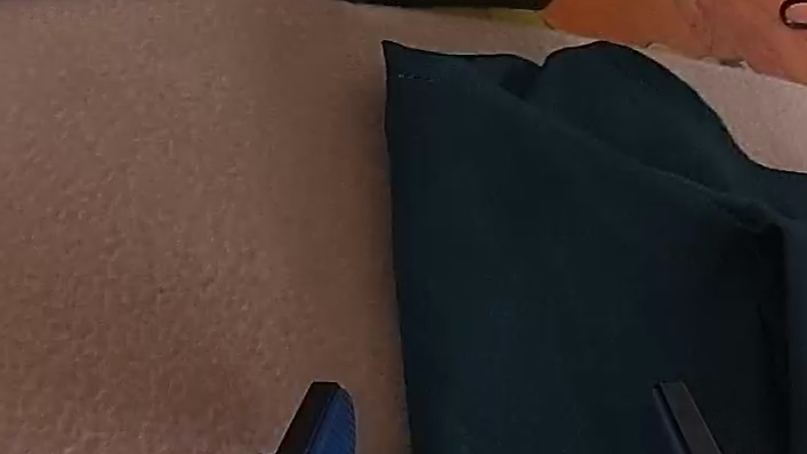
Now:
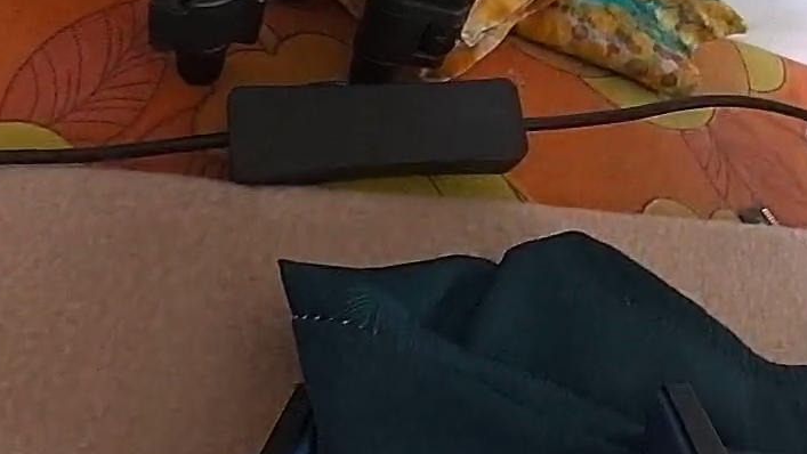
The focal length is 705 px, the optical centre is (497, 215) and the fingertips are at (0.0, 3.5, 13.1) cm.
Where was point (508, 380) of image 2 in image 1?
[556, 124]
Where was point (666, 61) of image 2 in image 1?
out of view
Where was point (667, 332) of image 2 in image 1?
[669, 110]
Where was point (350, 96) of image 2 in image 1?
out of view
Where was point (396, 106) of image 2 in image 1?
out of view
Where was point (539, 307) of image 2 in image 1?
[576, 92]
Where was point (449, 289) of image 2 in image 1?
[505, 76]
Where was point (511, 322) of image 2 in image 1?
[555, 102]
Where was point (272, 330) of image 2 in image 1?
[373, 96]
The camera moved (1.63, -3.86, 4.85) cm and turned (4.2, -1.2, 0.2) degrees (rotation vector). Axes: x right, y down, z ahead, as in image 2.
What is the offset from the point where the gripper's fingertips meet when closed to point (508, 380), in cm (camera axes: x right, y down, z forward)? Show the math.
In image 1: (556, 124)
Lens distortion: small
Corrected for the turn = (556, 124) rotated by (-4.2, 1.2, -0.2) degrees = (570, 176)
Shift in y = 176 - 380 = -204 px
Pixels from centre = 176 - 215 = -39 px
Depth = (focal length * move down - pixels from centre * move ahead) / shift = (705 * (-3.86) - (-39) * 4.85) / (-204) = (-2721.3 - (-189.15)) / (-204) = -2532.15 / (-204) = 12.4 cm
Right of the camera = (x - centre x) * depth / focal length = (508 - 497) * 12.4 / 705 = 0.2 cm
Down from the camera = (y - centre y) * depth / focal length = (380 - 215) * 12.4 / 705 = 2.9 cm
From the fingertips = (right, down, depth) - fingertips = (0.2, 2.9, 12.4) - (0.0, 3.5, 13.1) = (0.2, -0.6, -0.7) cm
Would closing now pinch that exact spot? yes
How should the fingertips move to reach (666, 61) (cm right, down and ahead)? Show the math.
In image 1: out of view, so can't triangulate
Estimated depth: about 21.4 cm
Right of the camera: about 5.3 cm
Down from the camera: about -4.9 cm
From the fingertips = (right, down, depth) - fingertips = (5.3, -4.9, 21.4) - (0.0, 3.5, 13.1) = (5.3, -8.4, 8.3) cm
Would closing now pinch that exact spot? no
